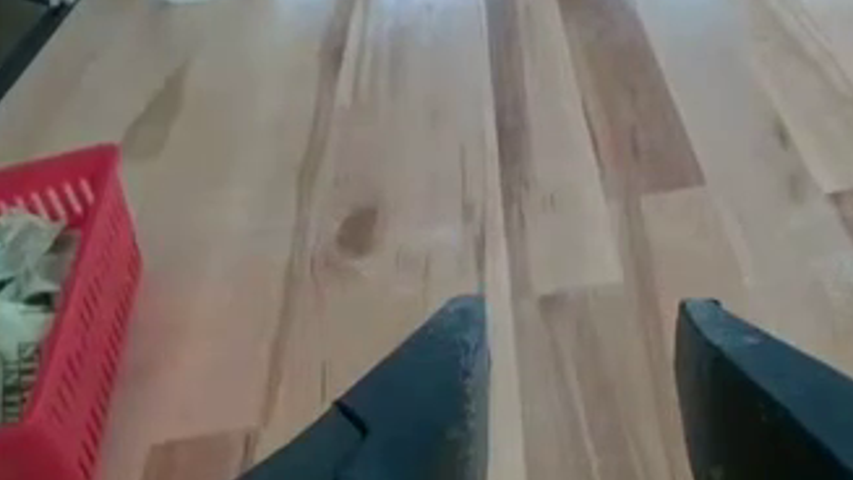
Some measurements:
find the forward offset of the red basket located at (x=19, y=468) from the fingertips along the approach axis
Report lengths in mm. Just the number. 108
How much do the fingers need to go left or right to get in line with the red basket? Report lengths in mm. Just the number. Positive means left. 158
vertical distance from gripper axis to the red basket (tool frame)? Report lengths in mm. Just the number. Use signs: + is up. -111
